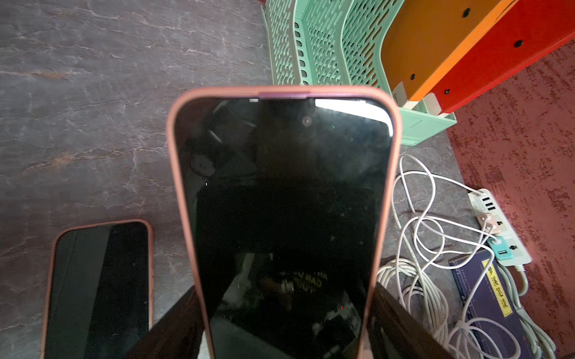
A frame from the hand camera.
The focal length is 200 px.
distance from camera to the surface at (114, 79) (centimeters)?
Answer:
25.4 cm
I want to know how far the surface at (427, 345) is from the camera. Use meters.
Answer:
0.060 m
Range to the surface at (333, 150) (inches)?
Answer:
2.7 in
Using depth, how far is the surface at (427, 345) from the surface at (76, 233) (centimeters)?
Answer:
27.3 cm
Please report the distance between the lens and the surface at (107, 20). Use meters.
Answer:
0.275 m
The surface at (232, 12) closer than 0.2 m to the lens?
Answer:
no
